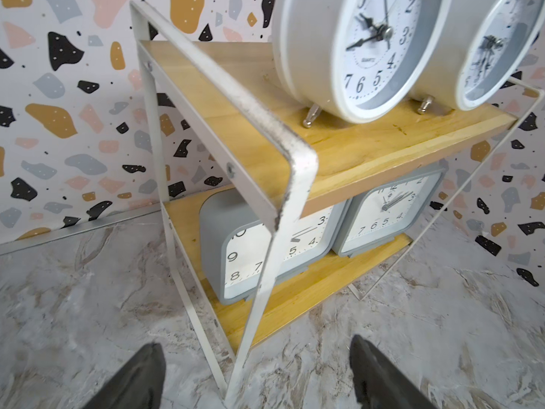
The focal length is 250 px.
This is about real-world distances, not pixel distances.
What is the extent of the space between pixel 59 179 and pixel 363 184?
483 mm

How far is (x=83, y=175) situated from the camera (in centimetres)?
42.1

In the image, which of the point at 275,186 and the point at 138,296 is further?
the point at 138,296

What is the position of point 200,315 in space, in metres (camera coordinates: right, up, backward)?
(-0.114, -0.164, -0.389)

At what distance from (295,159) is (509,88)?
30.37 inches

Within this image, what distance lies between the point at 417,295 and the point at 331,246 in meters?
0.321

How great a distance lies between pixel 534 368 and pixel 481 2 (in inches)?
23.02

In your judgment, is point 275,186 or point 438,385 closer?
point 275,186

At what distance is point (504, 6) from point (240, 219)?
215 mm

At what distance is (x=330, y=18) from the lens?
0.109 metres

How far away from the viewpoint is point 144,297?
38.7 centimetres

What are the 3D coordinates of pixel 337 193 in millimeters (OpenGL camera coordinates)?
(31, 5, -122)

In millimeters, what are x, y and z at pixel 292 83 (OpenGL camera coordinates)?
(11, 64, -146)

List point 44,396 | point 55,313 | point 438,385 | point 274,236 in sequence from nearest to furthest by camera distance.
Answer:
point 274,236
point 44,396
point 55,313
point 438,385

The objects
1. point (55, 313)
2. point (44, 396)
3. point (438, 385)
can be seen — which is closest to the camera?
point (44, 396)

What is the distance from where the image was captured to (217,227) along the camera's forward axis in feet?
0.629

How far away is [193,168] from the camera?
1.827 feet

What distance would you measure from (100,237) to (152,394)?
17.88 inches

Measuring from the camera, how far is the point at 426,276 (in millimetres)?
549

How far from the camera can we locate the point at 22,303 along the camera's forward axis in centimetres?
34.3

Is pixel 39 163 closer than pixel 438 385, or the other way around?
pixel 39 163

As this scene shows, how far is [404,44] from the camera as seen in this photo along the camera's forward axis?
0.149 metres

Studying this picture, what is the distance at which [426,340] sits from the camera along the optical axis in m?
0.448
